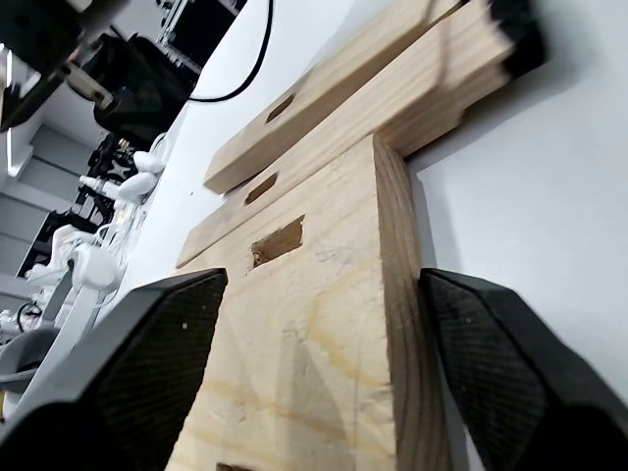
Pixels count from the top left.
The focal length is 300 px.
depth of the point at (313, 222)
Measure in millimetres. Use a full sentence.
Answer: The point at (313, 222) is at a depth of 122 mm.
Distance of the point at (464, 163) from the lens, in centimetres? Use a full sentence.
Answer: The range from the camera to the point at (464, 163) is 10.9 cm.
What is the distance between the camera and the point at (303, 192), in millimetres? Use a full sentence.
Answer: The depth of the point at (303, 192) is 139 mm.
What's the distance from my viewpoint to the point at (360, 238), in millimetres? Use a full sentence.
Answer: Seen from the camera, the point at (360, 238) lies at a depth of 100 mm.
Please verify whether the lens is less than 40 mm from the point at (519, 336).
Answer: no
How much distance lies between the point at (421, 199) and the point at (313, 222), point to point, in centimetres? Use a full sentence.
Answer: Taking depth into account, the point at (421, 199) and the point at (313, 222) are 4.4 cm apart.
